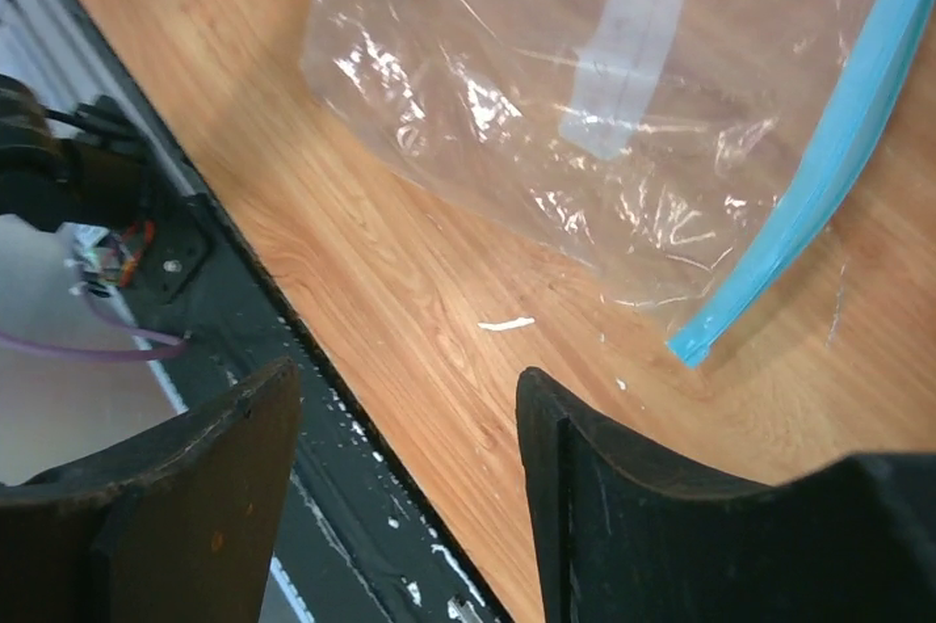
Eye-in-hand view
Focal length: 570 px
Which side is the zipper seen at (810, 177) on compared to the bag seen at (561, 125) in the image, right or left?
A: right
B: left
A
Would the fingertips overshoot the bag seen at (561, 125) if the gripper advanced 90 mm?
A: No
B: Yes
A
